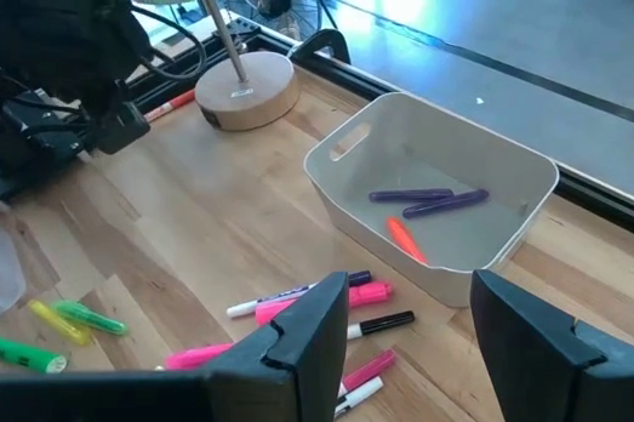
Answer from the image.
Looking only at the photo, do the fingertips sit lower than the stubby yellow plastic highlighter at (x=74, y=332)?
no
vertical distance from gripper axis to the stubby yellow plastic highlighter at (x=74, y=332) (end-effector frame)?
0.171 meters down
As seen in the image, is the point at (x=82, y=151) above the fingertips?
yes
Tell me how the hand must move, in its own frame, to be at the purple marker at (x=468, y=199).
0.082 meters right, 0.067 meters down, 0.288 meters forward
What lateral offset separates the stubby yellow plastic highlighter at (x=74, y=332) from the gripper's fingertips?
0.295 meters left
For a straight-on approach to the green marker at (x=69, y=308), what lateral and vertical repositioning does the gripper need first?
0.312 meters left, 0.159 meters down
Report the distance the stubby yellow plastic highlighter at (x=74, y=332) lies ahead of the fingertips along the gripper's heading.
0.207 meters
